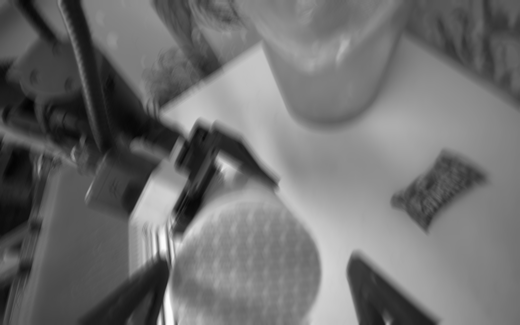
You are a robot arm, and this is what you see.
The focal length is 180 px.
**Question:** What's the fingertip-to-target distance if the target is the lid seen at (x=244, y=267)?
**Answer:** around 0.9 cm

